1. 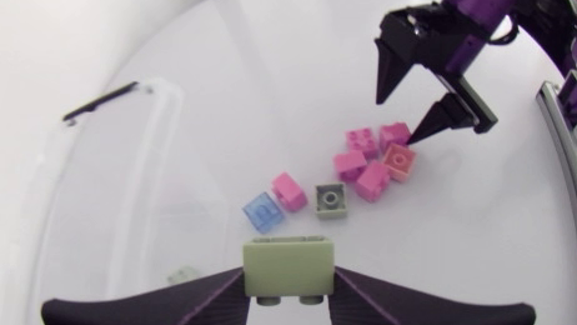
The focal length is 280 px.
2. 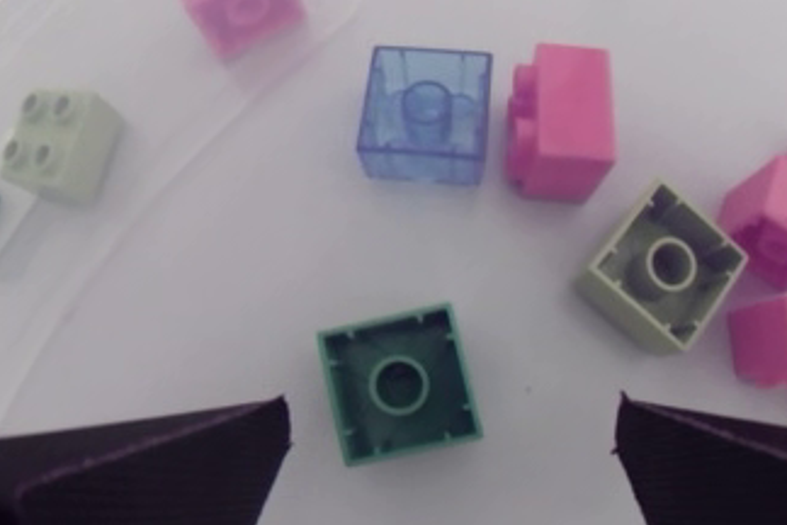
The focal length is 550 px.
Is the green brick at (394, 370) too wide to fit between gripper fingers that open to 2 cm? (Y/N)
Y
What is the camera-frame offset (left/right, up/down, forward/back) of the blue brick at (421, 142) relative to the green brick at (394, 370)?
Right 0.6 cm, up 5.4 cm, forward 0.7 cm
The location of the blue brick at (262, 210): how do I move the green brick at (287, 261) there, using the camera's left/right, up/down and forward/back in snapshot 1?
Left 2.6 cm, up 0.8 cm, forward 20.2 cm
